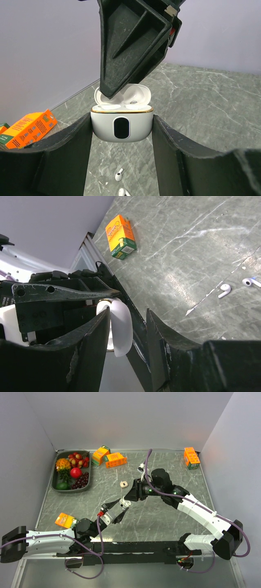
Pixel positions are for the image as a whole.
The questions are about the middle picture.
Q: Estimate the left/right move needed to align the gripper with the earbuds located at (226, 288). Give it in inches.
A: Looks like 7.3 in to the right.
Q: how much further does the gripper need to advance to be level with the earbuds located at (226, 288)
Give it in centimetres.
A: 12.7 cm or so.
